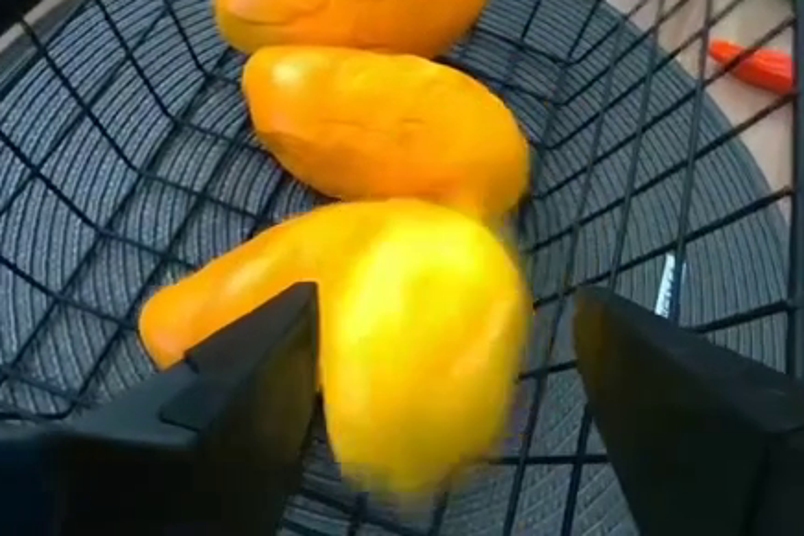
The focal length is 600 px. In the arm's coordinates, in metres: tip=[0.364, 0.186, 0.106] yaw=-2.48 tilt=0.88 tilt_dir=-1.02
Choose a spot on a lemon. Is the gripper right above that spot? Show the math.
Lemon: at (419, 332)
Spot straight below the gripper: (437, 349)
Gap right in the picture: about -0.005 m
Gap up in the picture: about 0.004 m
Picture right, in the arm's axes = (cos(yaw), sin(yaw)) = (cos(-2.48), sin(-2.48)) = (-0.789, -0.614)
Picture up, in the arm's axes = (-sin(yaw), cos(yaw)) = (0.614, -0.789)
Move = gap right * picture right + gap up * picture up = -0.005 * (-0.789, -0.614) + 0.004 * (0.614, -0.789) = (0.006, 0.000) m
Goal = tip + move = (0.364, 0.186) + (0.006, 0.000) = (0.370, 0.186) m
Distance to move = sqrt(0.006^2 + 0.000^2) = 0.006 m
Lined up (within 0.02 m)? 0.006 < 0.02, so yes
